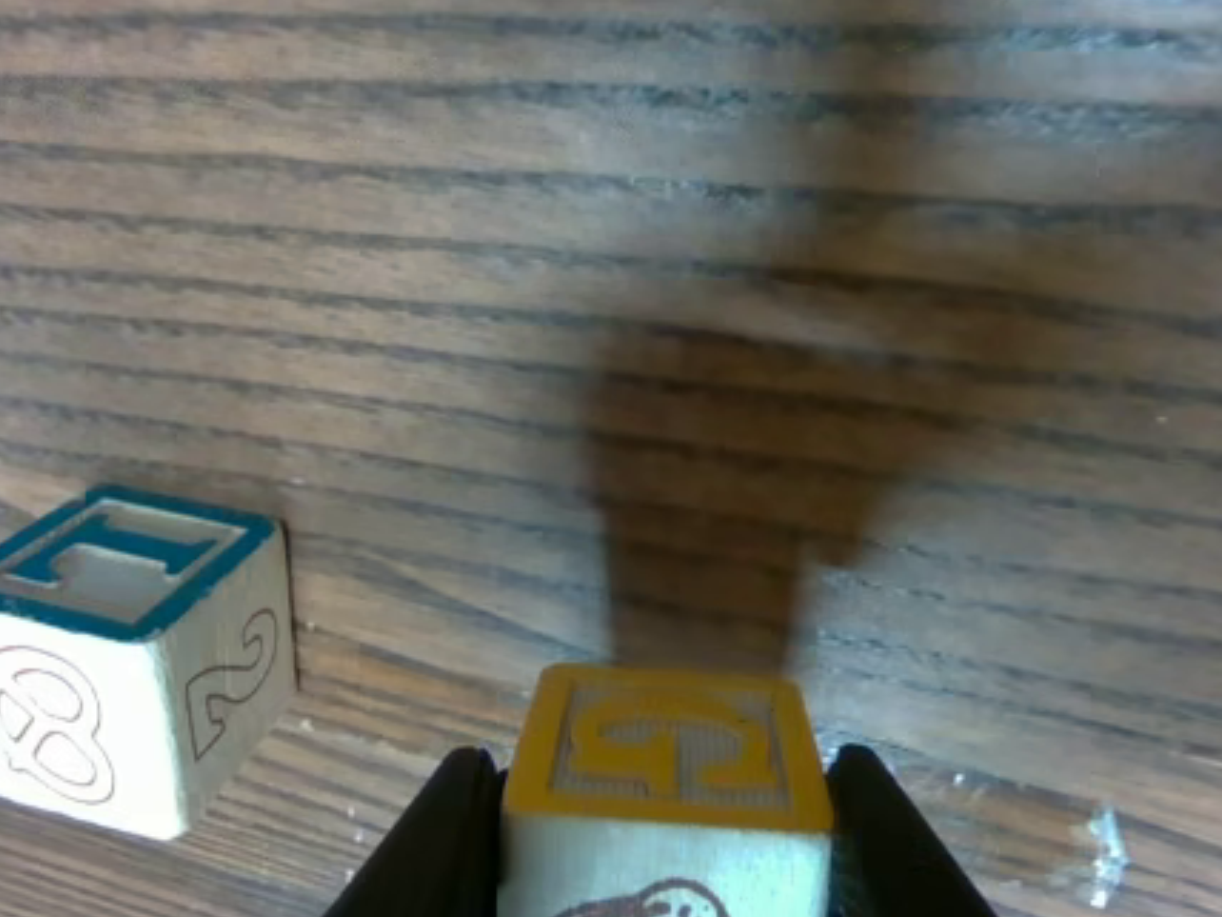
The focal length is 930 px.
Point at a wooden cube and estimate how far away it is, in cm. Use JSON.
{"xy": [669, 801], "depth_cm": 7.8}
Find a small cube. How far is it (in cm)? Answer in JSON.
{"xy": [109, 629], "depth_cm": 10.4}
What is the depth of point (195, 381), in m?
0.12
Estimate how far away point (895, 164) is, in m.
0.09
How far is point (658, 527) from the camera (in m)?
0.12
